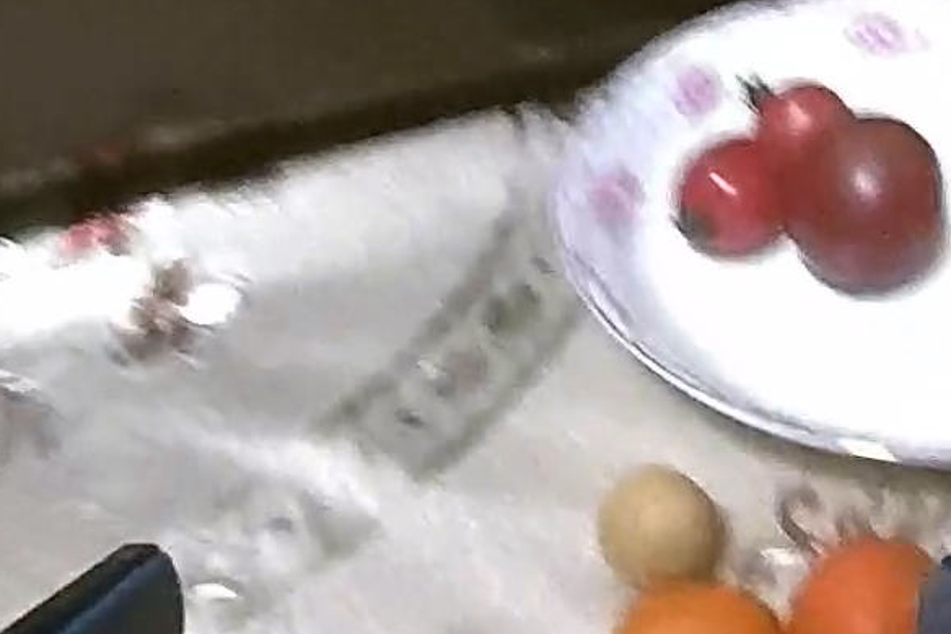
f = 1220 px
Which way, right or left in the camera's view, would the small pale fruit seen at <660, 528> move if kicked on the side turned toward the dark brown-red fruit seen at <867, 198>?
left
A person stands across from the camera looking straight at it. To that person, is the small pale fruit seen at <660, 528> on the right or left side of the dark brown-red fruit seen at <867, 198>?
right
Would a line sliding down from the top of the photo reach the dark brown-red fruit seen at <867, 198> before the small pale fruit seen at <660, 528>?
yes
